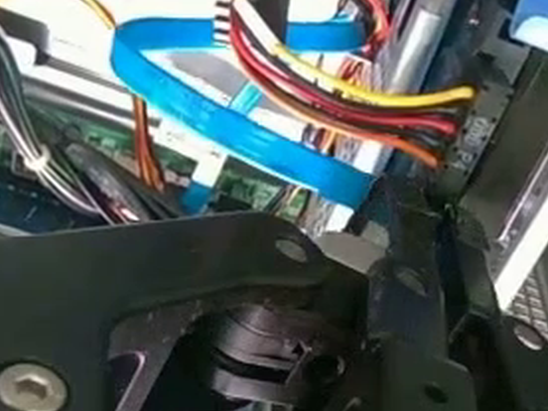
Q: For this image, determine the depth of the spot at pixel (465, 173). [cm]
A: 15.0 centimetres
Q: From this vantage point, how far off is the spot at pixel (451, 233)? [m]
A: 0.149 metres
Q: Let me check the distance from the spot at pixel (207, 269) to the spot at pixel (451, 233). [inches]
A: 2.6 inches
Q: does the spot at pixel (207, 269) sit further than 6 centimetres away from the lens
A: yes
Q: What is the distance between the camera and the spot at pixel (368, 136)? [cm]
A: 15.2 centimetres
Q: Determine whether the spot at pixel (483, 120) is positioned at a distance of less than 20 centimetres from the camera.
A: yes
